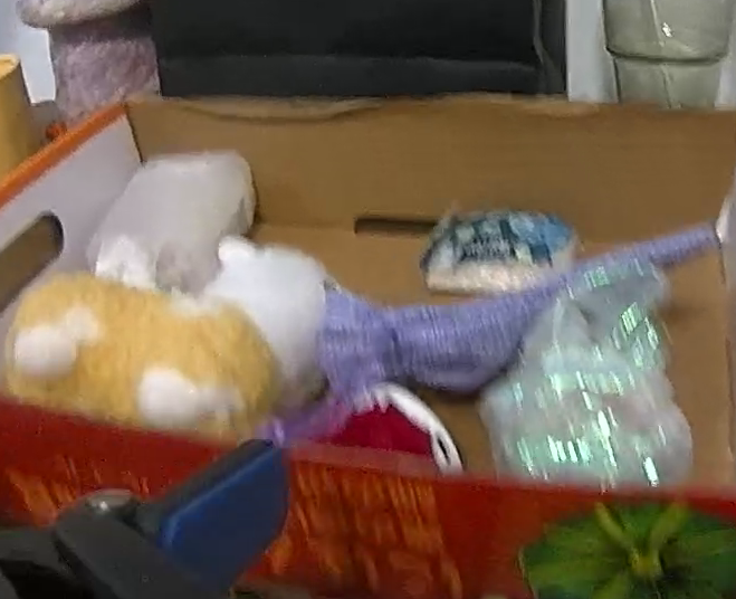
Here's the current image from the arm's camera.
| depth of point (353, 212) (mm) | 430 |
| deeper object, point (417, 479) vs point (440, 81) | point (440, 81) |
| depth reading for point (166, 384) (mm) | 251 |
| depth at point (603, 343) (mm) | 235 |
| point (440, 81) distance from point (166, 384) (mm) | 284 |
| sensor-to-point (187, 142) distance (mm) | 440 |
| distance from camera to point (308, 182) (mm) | 428 |
